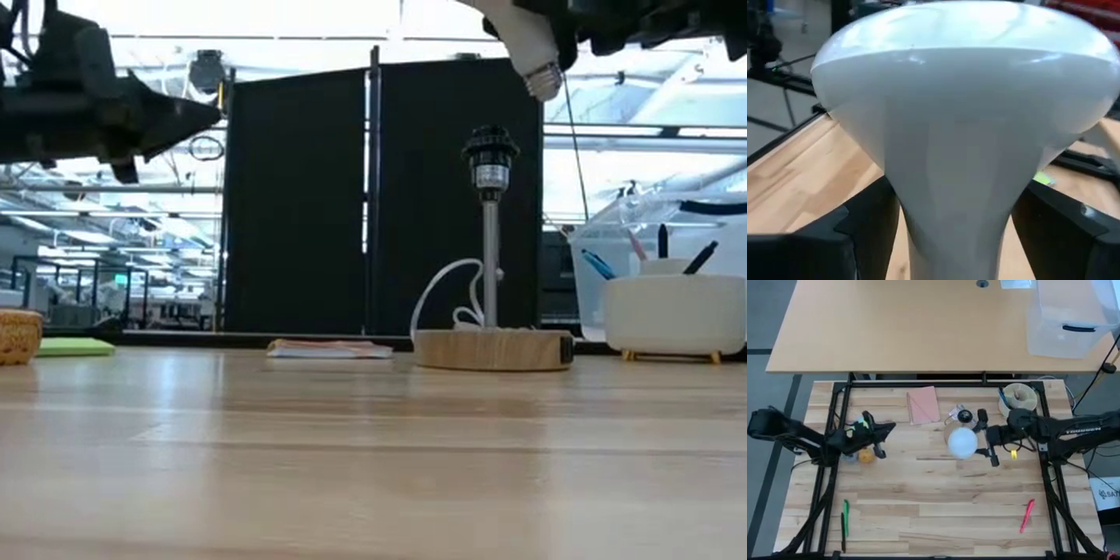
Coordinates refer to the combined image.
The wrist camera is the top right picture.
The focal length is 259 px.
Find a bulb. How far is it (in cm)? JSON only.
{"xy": [965, 88], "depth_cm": 5.9}
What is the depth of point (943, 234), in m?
0.081
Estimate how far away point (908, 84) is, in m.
0.060
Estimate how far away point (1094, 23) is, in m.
2.795
